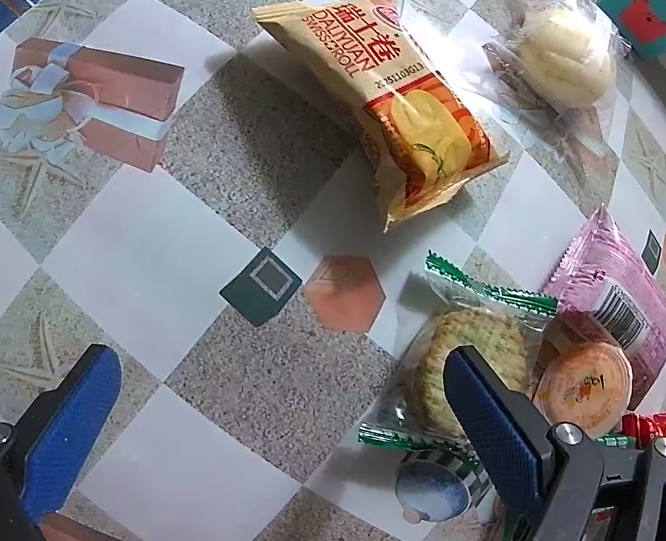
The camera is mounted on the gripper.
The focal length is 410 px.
Query: Estimate how far from the lens the spot at (64, 75) is.
1) 10.7 inches
2) 5.3 inches
Result: 2
Query: What's the z-distance of the spot at (488, 71) from the camera?
1) 7.3 inches
2) 3.6 inches
3) 15.1 inches
4) 1.7 inches
Result: 1
Query: Which of the spot at (163, 378) and the spot at (580, 64) is the camera farther from?
1) the spot at (580, 64)
2) the spot at (163, 378)
Result: 1
